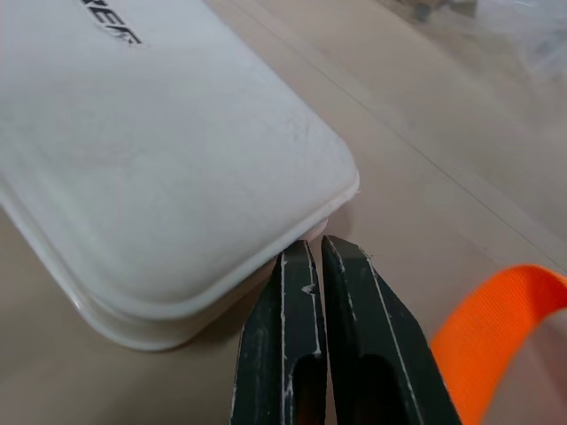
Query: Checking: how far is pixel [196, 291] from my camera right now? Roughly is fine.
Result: 3 inches
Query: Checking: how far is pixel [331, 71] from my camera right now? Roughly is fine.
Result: 7 inches
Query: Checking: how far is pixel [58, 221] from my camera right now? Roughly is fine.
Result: 3 inches
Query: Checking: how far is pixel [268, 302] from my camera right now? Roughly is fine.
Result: 3 inches
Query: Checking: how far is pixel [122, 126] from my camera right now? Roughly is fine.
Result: 3 inches
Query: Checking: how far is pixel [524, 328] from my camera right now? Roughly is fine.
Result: 4 inches
